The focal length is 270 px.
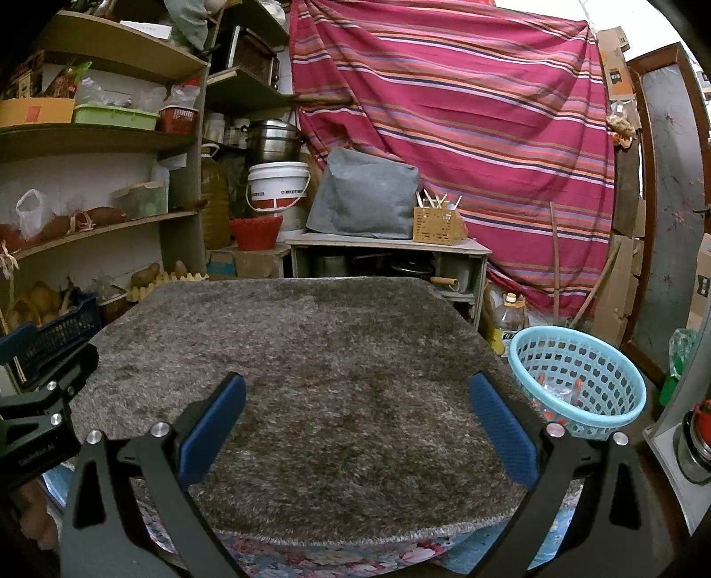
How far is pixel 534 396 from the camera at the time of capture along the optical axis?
0.248 m

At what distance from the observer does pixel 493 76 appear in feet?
2.952

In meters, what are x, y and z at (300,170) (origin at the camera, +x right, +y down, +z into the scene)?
(-0.253, -0.544, 1.131)

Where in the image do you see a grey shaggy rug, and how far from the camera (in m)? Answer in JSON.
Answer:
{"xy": [301, 378], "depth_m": 0.308}

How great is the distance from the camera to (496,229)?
1.209 meters

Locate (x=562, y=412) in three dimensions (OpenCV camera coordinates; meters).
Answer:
(0.222, 0.130, 0.212)

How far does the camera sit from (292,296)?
1.876 feet

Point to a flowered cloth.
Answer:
[347,551]

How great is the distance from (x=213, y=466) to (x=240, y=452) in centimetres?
3.0

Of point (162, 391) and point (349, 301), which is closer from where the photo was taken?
point (162, 391)

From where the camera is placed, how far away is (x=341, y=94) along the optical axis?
3.662ft

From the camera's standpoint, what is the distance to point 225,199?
110.3 cm

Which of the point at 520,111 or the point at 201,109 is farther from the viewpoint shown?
the point at 520,111

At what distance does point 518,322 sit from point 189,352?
126.6 cm

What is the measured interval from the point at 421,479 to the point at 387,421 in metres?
0.073

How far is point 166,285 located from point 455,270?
0.981 m

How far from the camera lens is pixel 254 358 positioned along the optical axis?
345mm

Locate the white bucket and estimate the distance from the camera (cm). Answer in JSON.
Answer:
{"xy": [278, 186], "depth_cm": 110.5}

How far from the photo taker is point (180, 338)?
0.383 meters

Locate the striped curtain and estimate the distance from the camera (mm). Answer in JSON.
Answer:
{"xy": [466, 133], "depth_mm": 1091}

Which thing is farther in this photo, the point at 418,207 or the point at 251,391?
the point at 418,207

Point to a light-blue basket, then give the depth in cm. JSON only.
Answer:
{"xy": [578, 378], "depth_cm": 36.1}
